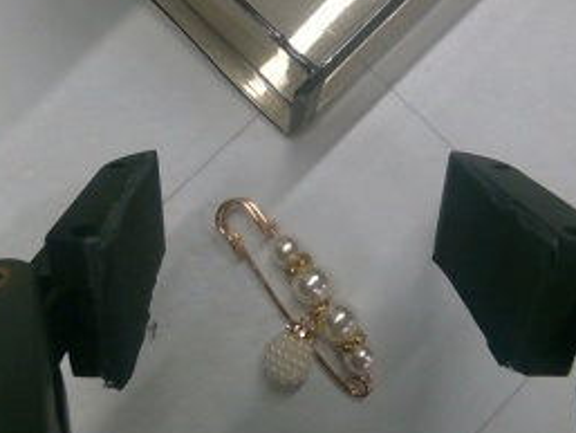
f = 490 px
Give me the range from the camera to the gold safety-pin brooch at pixel column 310, row 290. Reply in plain English.
Its depth is about 11.4 cm.
Give the depth of pixel column 556, row 155 relative to the camera. Reply in plain English.
Somewhere near 12.5 cm.
Could you check which is nearer to the camera, pixel column 505, row 167 or pixel column 480, row 1? Reply in plain English.
Looks like pixel column 505, row 167.
Pixel column 355, row 41 is how far from the camera? Reply in plain English.
Pixel column 355, row 41 sits about 9.9 cm away.
How far into the scene is pixel column 507, row 200, counting from the camera? Reply in plain English.
Looks like 8.4 cm.
